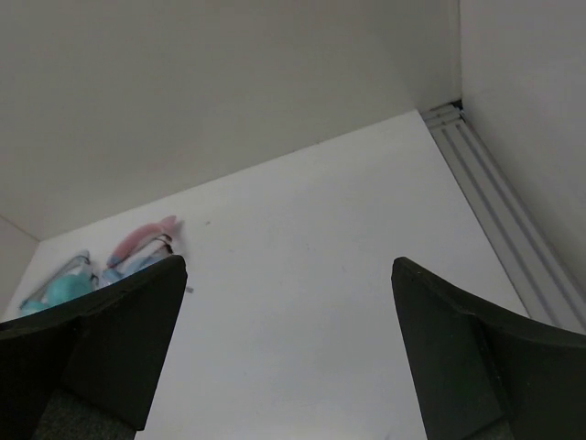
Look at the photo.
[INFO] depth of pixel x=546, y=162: 504 millimetres
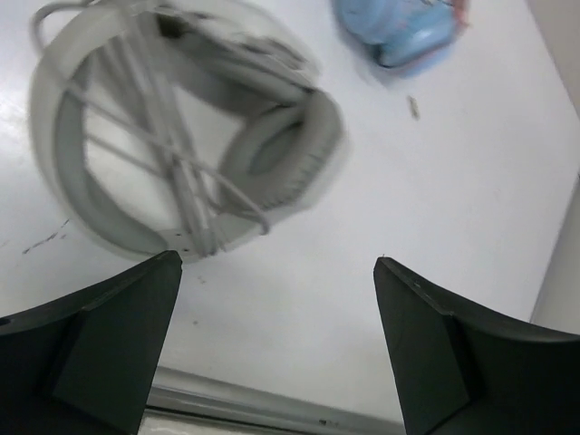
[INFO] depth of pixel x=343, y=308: 428 millimetres
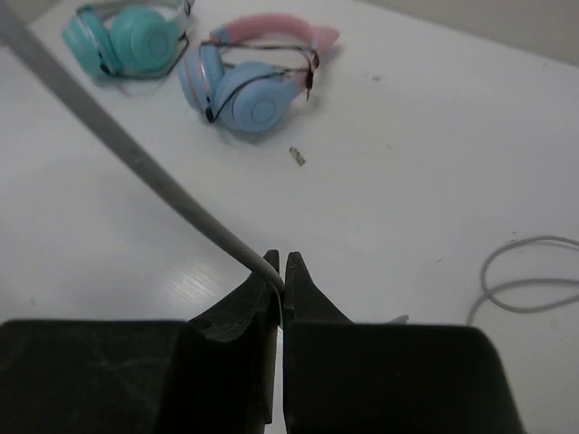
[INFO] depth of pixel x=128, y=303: 373 millimetres
